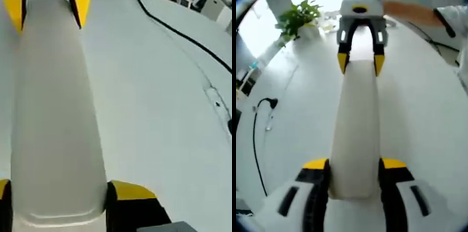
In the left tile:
**Question:** How far into the scene is the case seen at (x=51, y=112), counting from the camera?
**Answer:** Estimated at 0.113 m.

**Question:** Depth comparison between the surface at (x=102, y=116) and the surface at (x=187, y=12): which is farther?
**Answer:** The surface at (x=187, y=12), I'd say.

**Question:** how about the surface at (x=53, y=1), is it farther than 0.08 m from the camera
**Answer:** yes

**Question:** Is the surface at (x=203, y=137) more distant from the camera than 0.1 m?
**Answer:** yes

**Question:** What distance separates the surface at (x=53, y=1) from the case seen at (x=51, y=112)?
**Answer:** Looks like 0.154 m.

**Question:** please estimate depth for the surface at (x=106, y=42)
**Answer:** Depth: 0.272 m.

